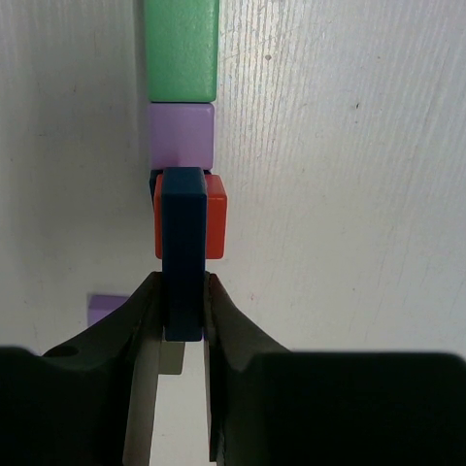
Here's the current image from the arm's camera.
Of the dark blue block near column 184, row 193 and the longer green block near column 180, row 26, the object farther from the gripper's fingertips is the longer green block.
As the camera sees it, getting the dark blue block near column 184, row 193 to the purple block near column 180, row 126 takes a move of 0.004m to the left, 0.036m up and 0.050m forward.
